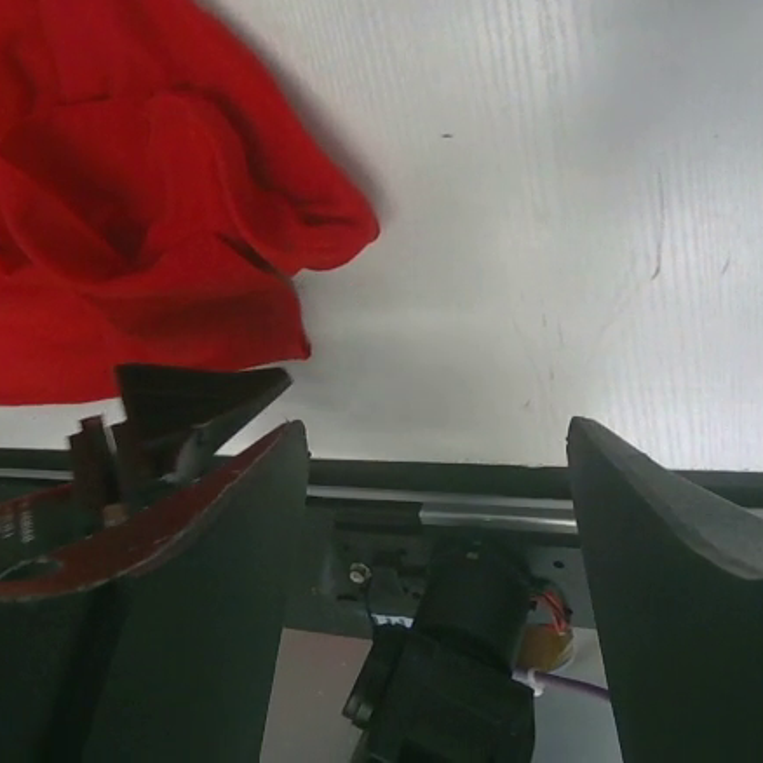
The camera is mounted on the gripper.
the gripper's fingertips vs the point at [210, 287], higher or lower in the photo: lower
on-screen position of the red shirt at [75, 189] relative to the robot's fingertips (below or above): above
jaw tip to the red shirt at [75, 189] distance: 28.5 cm
